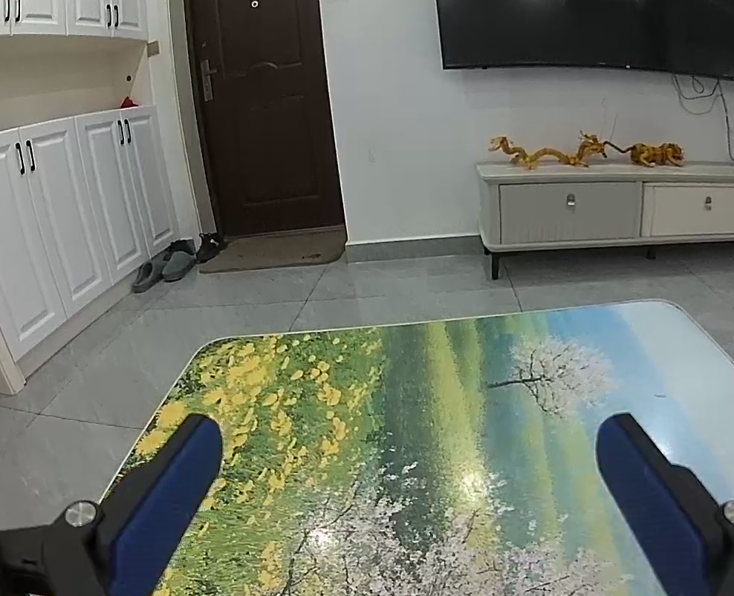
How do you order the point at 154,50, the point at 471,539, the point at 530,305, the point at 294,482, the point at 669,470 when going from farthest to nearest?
the point at 154,50, the point at 530,305, the point at 294,482, the point at 471,539, the point at 669,470

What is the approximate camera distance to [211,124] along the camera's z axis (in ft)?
8.349

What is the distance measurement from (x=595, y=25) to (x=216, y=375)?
73.88 inches

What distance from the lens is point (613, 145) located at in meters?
1.643

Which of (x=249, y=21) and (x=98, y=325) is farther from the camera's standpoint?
(x=249, y=21)

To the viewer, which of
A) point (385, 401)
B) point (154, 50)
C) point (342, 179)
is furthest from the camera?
point (154, 50)

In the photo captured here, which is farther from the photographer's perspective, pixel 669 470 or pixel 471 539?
pixel 471 539

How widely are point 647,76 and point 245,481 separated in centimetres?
209.0

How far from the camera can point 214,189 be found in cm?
272.0

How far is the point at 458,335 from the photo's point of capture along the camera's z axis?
0.485m

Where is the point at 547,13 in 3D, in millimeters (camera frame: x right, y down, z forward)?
(699, -1140, 1461)

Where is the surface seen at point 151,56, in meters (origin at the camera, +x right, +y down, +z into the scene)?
(-1.288, -1.382, 2.177)

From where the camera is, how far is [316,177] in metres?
2.575

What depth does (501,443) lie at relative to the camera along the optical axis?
33.0 centimetres

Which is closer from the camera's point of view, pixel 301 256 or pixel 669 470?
pixel 669 470

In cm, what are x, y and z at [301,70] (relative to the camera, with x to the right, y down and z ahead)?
(-39.3, -127.4, 232.8)

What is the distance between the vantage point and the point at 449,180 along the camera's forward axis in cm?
190.2

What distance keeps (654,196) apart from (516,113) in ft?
2.178

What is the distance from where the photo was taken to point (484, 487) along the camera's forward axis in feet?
0.961

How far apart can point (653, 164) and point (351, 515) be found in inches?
73.48

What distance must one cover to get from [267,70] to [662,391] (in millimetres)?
2598

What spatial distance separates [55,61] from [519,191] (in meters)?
2.267

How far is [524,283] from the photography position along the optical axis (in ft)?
5.485
